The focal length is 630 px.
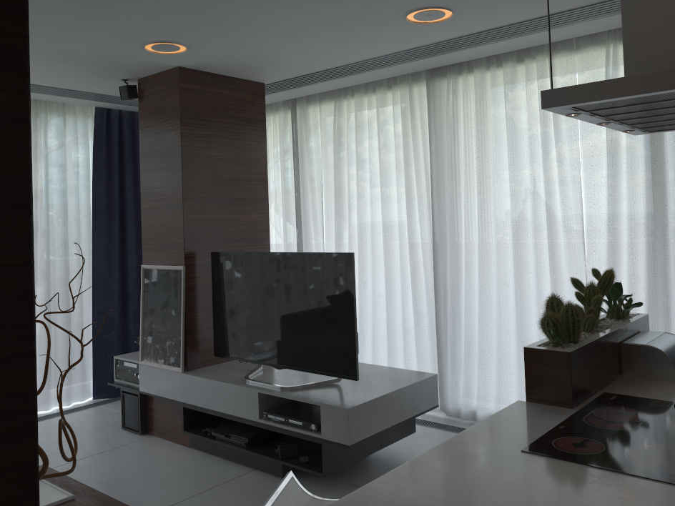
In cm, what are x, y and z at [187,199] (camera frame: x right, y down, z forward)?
(-101, -36, 424)

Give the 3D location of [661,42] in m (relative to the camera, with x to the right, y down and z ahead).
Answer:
(1.20, -0.78, 2.29)

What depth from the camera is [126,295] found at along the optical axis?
5.76 meters

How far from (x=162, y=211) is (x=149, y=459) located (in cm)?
162

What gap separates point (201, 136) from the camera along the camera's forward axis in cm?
432

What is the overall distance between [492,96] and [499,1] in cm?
120

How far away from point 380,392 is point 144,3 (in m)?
2.38

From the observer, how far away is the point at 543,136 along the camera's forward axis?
405 cm

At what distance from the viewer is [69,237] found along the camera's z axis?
538 centimetres

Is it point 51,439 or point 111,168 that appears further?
point 111,168

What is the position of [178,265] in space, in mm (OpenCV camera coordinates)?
(-1075, 83, 4276)

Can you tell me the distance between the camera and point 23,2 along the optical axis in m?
0.29

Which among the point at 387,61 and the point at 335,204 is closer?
the point at 387,61

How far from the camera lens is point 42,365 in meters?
5.22

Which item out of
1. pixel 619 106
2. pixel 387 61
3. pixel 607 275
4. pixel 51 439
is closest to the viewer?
pixel 619 106

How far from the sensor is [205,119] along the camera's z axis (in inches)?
171

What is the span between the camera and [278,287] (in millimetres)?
3878

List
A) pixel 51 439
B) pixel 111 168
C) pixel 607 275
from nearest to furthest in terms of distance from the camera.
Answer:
pixel 607 275, pixel 51 439, pixel 111 168

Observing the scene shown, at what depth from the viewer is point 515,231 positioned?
4.23 meters

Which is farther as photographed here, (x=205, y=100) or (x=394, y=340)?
(x=394, y=340)

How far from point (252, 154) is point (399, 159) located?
1.13 metres

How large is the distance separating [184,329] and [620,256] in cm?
280

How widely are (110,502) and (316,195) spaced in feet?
10.8
